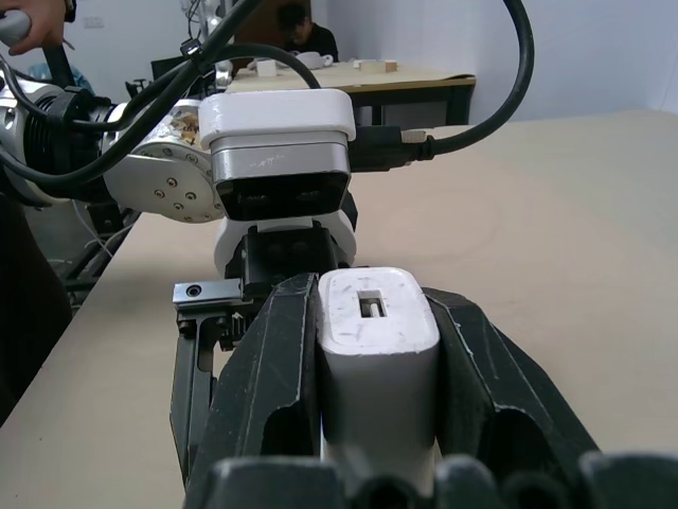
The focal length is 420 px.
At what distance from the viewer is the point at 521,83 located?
167 millimetres

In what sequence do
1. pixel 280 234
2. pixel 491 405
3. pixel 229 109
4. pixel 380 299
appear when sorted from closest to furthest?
pixel 491 405, pixel 380 299, pixel 229 109, pixel 280 234

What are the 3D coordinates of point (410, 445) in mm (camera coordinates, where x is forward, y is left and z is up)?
(79, -15, -37)

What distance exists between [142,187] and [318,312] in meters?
0.197

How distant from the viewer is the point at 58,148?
0.751 ft

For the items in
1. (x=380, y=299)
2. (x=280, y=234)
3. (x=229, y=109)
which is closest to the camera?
(x=380, y=299)

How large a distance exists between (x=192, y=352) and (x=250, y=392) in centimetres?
9.0

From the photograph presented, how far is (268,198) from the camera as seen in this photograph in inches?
5.70

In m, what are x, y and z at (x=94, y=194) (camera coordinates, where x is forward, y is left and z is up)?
(0.252, 0.144, 0.035)

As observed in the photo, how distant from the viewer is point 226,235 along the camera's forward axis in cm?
18.2

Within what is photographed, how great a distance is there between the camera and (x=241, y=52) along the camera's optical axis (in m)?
0.168

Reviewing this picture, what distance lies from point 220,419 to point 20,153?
0.243m

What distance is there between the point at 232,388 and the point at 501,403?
0.128 feet

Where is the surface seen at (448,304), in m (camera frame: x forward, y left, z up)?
(0.080, -0.022, -0.010)

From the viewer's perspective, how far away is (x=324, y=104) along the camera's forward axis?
0.127 metres

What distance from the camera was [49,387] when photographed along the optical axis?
231 mm

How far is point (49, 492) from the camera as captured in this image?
174 millimetres

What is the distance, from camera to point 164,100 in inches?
5.37

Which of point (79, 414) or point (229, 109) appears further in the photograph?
point (79, 414)

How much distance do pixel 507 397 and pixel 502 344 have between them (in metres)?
0.011

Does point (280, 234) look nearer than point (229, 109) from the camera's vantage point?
No
